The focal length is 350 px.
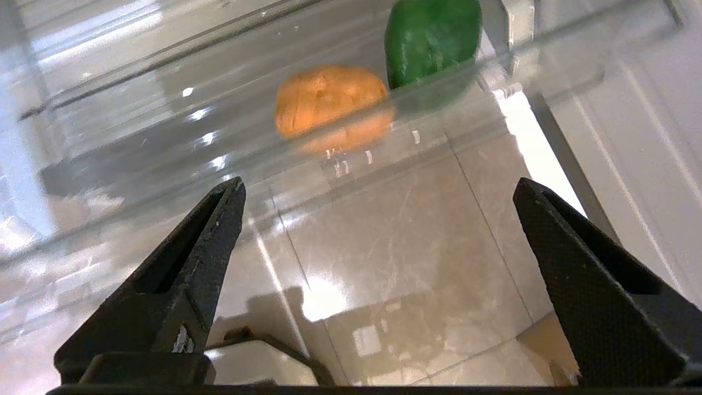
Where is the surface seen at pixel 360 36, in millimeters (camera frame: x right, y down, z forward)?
(7, -176, 384)

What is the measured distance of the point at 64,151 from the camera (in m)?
0.367

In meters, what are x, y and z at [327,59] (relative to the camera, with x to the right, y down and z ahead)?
(-0.028, -0.149, 0.378)

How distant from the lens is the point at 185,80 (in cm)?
37.4

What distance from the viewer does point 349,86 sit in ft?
0.824

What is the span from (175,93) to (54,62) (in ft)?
0.353

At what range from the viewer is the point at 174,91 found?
371mm

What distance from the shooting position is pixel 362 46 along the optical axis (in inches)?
15.09

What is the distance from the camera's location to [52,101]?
35.8 centimetres

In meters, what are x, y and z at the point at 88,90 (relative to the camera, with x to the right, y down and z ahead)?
(-0.276, -0.112, 0.364)

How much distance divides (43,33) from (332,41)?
0.269 metres

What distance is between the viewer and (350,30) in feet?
1.260

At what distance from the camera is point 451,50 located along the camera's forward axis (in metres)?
0.248

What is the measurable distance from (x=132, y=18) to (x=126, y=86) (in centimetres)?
7.3

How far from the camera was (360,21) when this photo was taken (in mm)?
385
